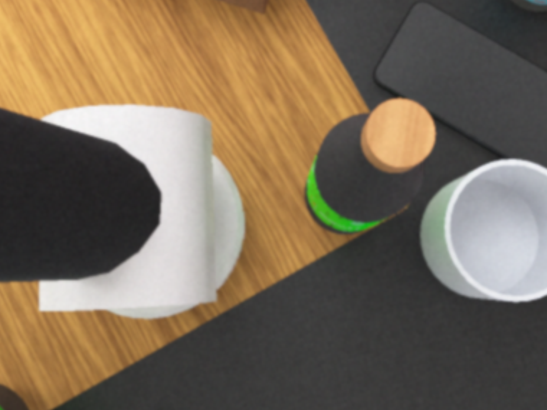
What's the camera's distance to the spot at pixel x=485, y=207 in centimetres? about 53.9 cm
I'd like the distance from the camera to the phone at x=482, y=88. Use centimetres. about 54.4 cm
How far from the camera would you say the spot at pixel x=265, y=0 is in centimetres? about 53.8 cm
Tell me how far into the scene the spot at pixel x=254, y=315 sits, measured from the camera. Use centimetres. about 53.4 cm
between the spot at pixel x=459, y=274 and the spot at pixel x=464, y=98 which is further from camera the spot at pixel x=464, y=98
